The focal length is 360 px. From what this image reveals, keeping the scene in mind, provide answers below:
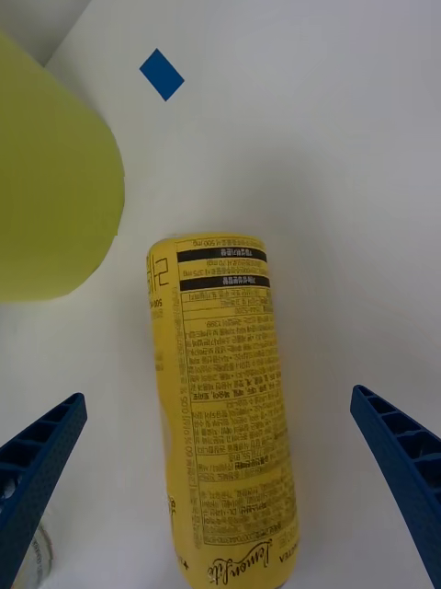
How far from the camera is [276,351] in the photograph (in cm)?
17.9

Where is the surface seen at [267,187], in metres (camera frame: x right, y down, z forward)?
(0.030, -0.066, 0.219)

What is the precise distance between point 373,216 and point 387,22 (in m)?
0.109

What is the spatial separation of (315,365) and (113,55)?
0.267m

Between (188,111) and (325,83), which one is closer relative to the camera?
(325,83)

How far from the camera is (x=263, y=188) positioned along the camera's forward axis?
0.220m

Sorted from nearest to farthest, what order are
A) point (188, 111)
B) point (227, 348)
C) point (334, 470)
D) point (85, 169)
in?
1. point (227, 348)
2. point (334, 470)
3. point (85, 169)
4. point (188, 111)

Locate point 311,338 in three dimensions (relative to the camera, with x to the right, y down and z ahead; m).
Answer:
(0.052, 0.024, 0.204)

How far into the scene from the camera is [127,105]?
0.862 ft

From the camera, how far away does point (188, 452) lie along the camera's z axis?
0.159 m

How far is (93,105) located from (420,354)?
282 millimetres

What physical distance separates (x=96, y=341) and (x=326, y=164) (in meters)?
0.194

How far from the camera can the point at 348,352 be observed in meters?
0.197

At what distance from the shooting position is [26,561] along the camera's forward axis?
24.5 cm

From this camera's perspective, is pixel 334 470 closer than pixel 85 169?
Yes

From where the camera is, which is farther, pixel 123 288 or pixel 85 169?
pixel 123 288

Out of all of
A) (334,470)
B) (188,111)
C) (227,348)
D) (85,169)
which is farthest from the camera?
(188,111)

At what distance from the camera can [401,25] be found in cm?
19.6

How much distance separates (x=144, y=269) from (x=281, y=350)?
4.25 inches

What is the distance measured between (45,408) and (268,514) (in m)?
0.196

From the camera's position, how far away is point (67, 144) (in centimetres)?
20.8

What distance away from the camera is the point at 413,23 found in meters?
0.194

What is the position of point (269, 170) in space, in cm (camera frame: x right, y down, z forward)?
(3.1, -7.6, 21.9)
